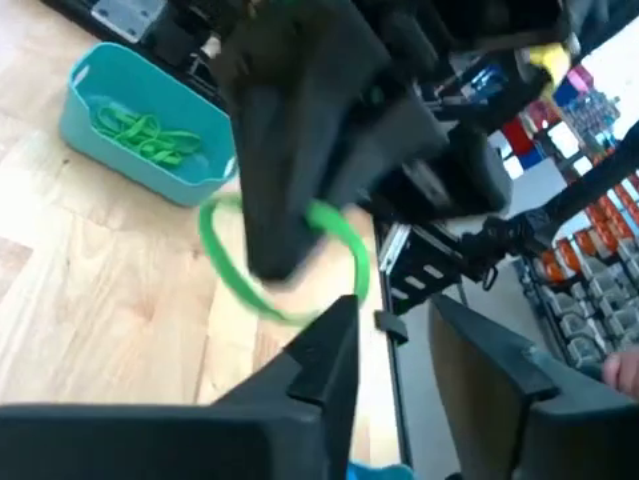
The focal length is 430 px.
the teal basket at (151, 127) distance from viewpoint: 453 millimetres
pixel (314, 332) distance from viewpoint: 82 millimetres
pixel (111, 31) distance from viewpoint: 485 millimetres
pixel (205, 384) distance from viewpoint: 349 millimetres
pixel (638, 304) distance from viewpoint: 2784 millimetres
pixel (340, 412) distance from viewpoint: 71 millimetres
